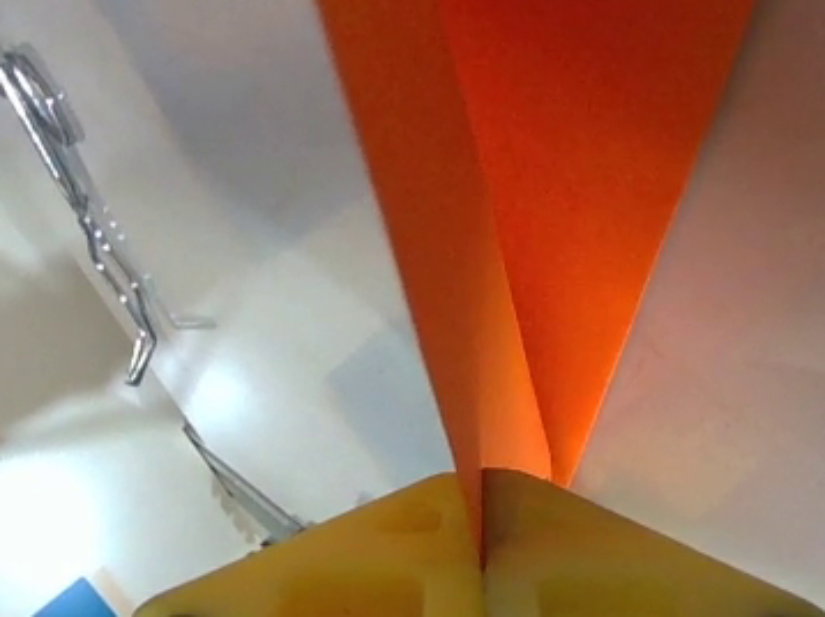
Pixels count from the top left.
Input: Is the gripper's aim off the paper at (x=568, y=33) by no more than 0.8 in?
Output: nope
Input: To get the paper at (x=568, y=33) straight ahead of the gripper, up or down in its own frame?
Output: up
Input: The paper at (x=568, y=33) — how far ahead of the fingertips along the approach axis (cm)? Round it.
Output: approximately 3 cm
